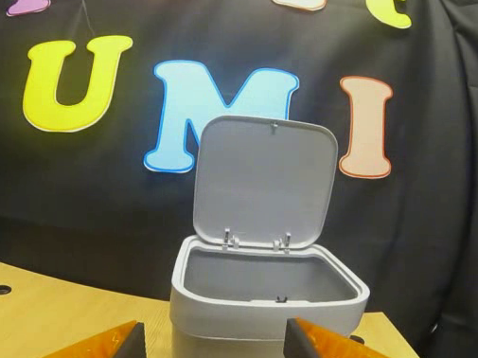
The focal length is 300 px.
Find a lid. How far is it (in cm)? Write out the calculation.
Location: (267, 158)
Edges: (196, 176), (330, 189)
Size in the image = √((330 - 196)² + (189 - 176)²) = 135 px
True size ≈ 19.6 cm
Depth = focal length × true size / size in the image = 300 × 19.6 / 135 = 43.6 cm
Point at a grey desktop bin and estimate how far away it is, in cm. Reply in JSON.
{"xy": [258, 277], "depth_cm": 43.6}
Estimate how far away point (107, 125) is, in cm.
67.1
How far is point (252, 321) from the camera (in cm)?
24.3
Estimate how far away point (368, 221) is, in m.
0.713
